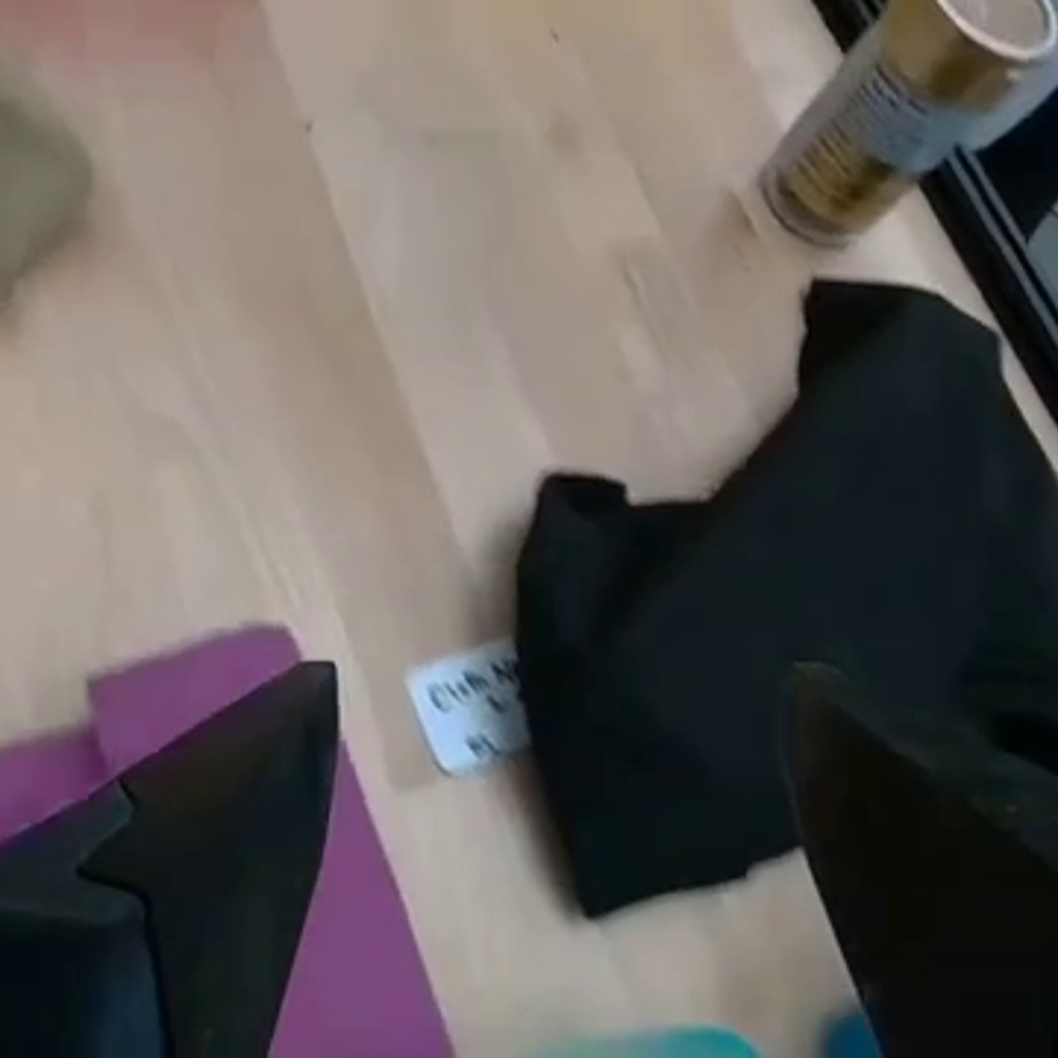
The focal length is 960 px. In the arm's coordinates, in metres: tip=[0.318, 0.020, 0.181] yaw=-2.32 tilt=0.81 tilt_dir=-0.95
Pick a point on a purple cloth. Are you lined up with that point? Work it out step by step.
Purple cloth: pixel (351, 956)
Going straight down, the gripper lands at: (381, 859)
Offset right in the picture ≈ -0.007 m
Offset up in the picture ≈ -0.025 m
Picture right, in the arm's axes = (cos(yaw), sin(yaw)) = (cos(-2.32), sin(-2.32)) = (-0.681, -0.732)
Picture up, in the arm's axes = (-sin(yaw), cos(yaw)) = (0.732, -0.681)
Move = offset right · picture right + offset up · picture up = -0.007 · (-0.681, -0.732) + (-0.025) · (0.732, -0.681) = (-0.014, 0.022) m
Goal = tip + move = (0.318, 0.020) + (-0.014, 0.022) = (0.304, 0.042) m
Distance to move = √((-0.014)² + 0.022²) = 0.026 m
Lined up (within 0.02 m)? 0.026 ≥ 0.02, so no
